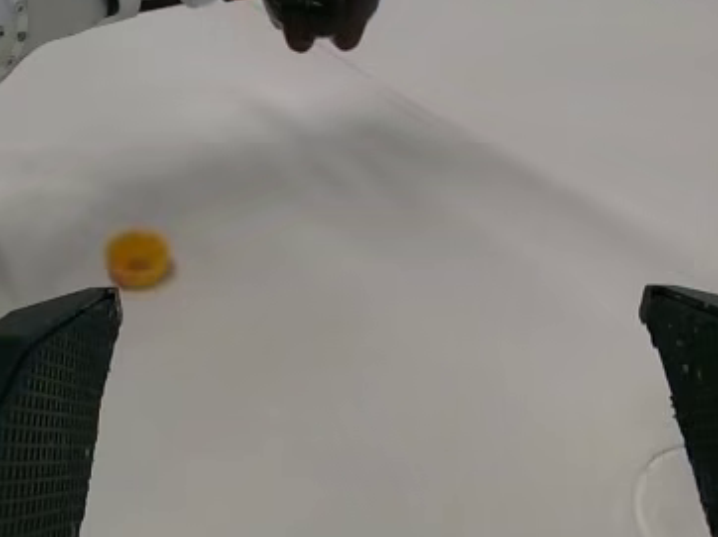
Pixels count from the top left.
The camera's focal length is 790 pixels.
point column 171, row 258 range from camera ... 0.375 m
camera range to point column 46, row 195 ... 0.414 m
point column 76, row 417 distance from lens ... 0.084 m
